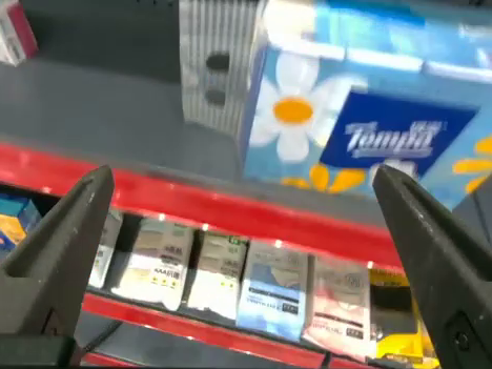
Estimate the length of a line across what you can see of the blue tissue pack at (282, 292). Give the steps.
Actual size ≈ 12.9 cm
Edges: (242, 285), (305, 296)
Apparent size = √((305 - 242)² + (296 - 285)²) = 64 px
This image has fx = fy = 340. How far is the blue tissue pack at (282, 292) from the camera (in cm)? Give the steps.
Distance from the camera = focal length × actual size / apparent size = 340 × 12.9 / 64 = 68.5 cm
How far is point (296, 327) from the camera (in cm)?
67.0
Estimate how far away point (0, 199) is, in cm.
63.0
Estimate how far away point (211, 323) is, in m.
0.703
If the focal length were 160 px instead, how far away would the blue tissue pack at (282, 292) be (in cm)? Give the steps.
Distance from the camera = focal length × actual size / apparent size = 160 × 12.9 / 64 = 32.2 cm
